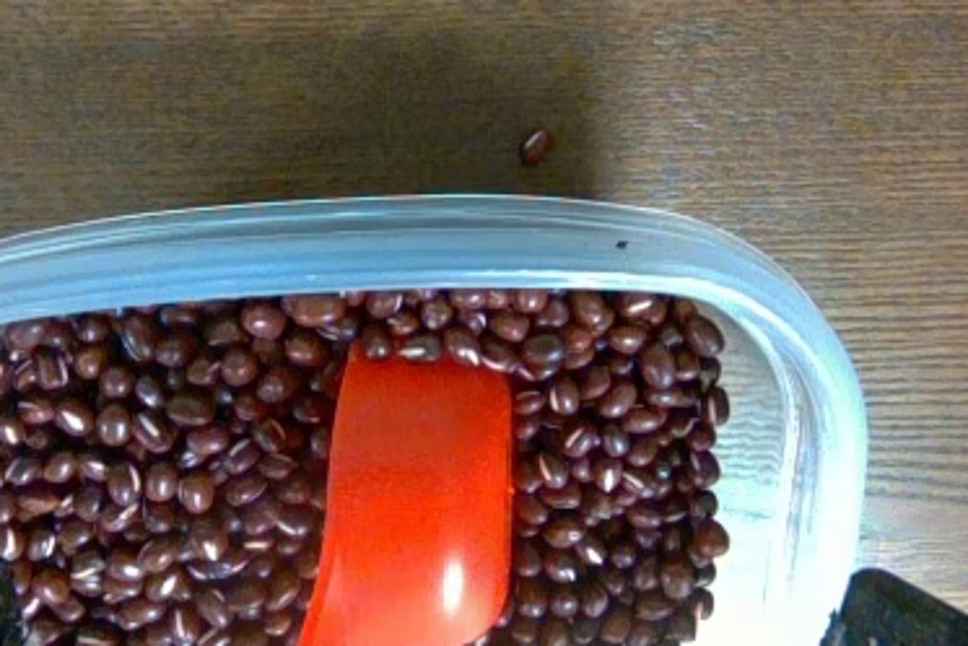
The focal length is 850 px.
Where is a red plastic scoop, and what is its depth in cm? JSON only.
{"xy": [419, 533], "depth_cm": 13.7}
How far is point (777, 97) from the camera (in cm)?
18.7
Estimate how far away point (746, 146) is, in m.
0.190
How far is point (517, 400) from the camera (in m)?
0.153
